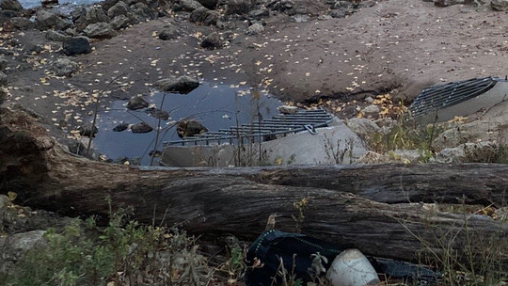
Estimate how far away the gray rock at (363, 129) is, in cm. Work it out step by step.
Edge pixels: (351, 117), (379, 133)
Physical size ≈ 33.8 cm
Size in the image = √((379 - 351)² + (133 - 117)²) = 32 px
Focal length ≈ 780 px
Distance from the camera = focal length · physical size / size in the image = 780 · 33.8 / 32 = 823.9 cm
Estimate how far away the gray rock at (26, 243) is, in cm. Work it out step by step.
Edge pixels: (3, 246), (46, 233)
Physical size ≈ 24.1 cm
Size in the image = √((46 - 3)² + (246 - 233)²) = 45 px
Distance from the camera = focal length · physical size / size in the image = 780 · 24.1 / 45 = 417.7 cm
